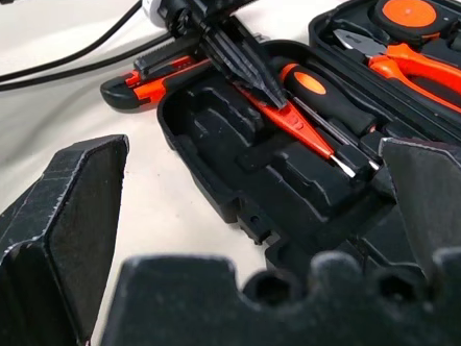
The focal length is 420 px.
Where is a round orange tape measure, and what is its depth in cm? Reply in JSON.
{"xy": [412, 19], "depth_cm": 34.6}
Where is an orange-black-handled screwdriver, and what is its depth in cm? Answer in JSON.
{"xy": [306, 83], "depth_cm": 30.1}
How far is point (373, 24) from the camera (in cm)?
35.2
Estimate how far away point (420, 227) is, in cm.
8.4
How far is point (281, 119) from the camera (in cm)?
27.9
